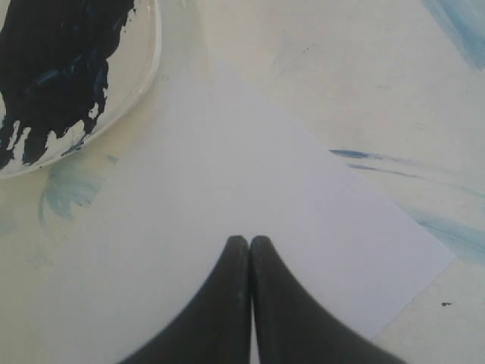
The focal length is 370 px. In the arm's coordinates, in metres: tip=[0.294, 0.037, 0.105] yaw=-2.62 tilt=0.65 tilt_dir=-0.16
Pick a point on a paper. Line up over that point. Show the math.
Paper: pixel (223, 166)
Where the gripper would land: (328, 234)
Error right in the image: about -0.068 m
Error up in the image: about 0.037 m
Image right, in the arm's axes = (cos(yaw), sin(yaw)) = (cos(-2.62), sin(-2.62)) = (-0.867, -0.498)
Image up, in the arm's axes = (-sin(yaw), cos(yaw)) = (0.498, -0.867)
Move = error right * image right + error up * image up = -0.068 * (-0.867, -0.498) + 0.037 * (0.498, -0.867) = (0.077, 0.002) m
New position = tip + move = (0.294, 0.037) + (0.077, 0.002) = (0.371, 0.039) m
Length of the move = sqrt(0.077^2 + 0.002^2) = 0.077 m
Already lined up (within 0.02 m)? 0.077 >= 0.02, so no
